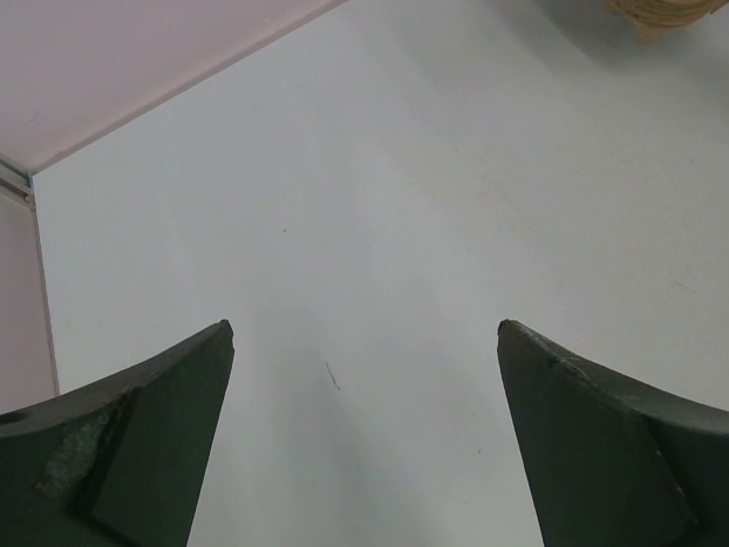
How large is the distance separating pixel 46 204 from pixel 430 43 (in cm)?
46.2

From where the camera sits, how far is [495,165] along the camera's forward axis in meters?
0.402

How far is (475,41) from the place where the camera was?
46.0 centimetres

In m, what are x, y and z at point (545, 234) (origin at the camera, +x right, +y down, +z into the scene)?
(0.146, -0.031, 0.368)

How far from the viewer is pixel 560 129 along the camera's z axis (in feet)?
1.311

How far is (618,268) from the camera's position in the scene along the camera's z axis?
34.4 cm

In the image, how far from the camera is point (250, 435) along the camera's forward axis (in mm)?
365

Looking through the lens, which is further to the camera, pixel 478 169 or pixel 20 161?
pixel 20 161

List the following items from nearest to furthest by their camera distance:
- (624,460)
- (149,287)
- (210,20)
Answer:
(624,460)
(149,287)
(210,20)

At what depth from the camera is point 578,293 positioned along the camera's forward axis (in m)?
0.344

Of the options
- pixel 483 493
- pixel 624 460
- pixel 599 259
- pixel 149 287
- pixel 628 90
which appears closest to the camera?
pixel 624 460

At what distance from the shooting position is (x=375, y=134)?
0.446 m

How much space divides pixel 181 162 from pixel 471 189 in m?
0.310

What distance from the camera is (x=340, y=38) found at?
1.664 ft

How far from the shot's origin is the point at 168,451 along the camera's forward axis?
0.103 m

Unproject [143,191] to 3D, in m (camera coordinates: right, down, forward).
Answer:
(-0.237, -0.088, 0.493)

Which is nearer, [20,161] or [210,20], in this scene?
[210,20]

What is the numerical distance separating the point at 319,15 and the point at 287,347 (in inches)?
15.41

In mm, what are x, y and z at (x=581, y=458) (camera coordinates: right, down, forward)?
(44, 38, 91)

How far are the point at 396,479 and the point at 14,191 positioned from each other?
1.810 ft

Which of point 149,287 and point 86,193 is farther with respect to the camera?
point 86,193

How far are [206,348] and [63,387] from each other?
1.285ft

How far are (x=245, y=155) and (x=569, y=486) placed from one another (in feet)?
1.468
